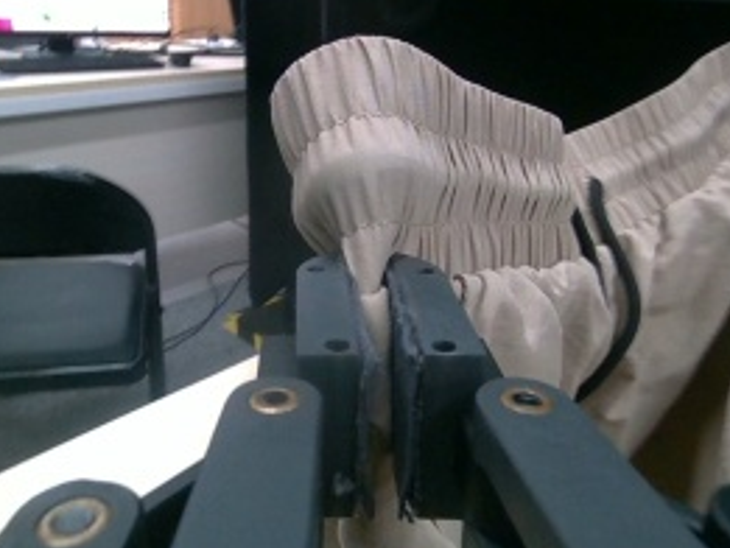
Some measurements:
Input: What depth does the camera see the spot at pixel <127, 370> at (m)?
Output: That's 1.008 metres.
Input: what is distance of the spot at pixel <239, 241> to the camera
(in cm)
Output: Somewhere near 216.5 centimetres.
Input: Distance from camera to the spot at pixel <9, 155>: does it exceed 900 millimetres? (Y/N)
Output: Y.
